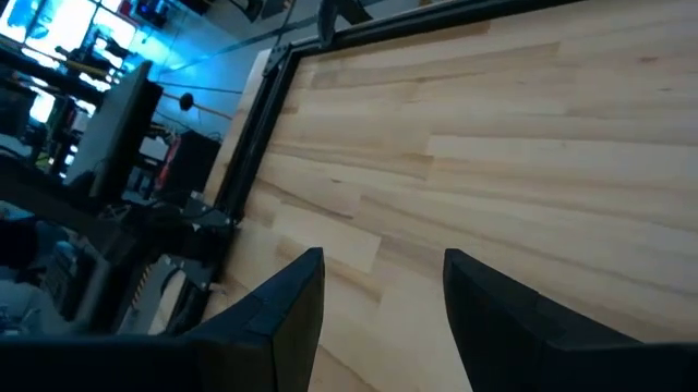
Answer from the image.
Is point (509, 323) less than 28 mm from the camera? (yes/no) no
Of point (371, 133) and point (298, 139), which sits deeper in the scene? That would be point (298, 139).
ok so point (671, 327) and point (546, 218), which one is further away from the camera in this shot Point (546, 218), it's more distant.
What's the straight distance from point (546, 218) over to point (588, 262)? Roughly 43 mm in a straight line.
